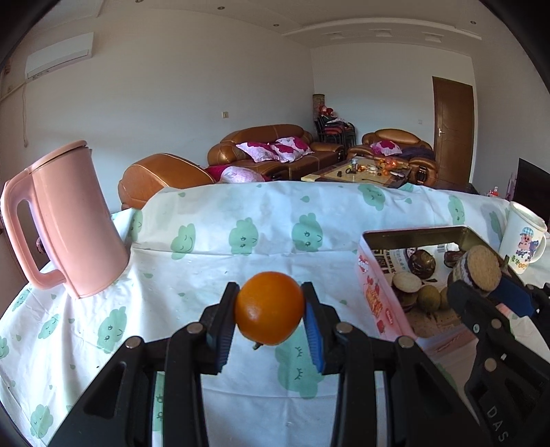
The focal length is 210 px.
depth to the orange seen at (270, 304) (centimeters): 9
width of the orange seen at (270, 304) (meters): 0.03
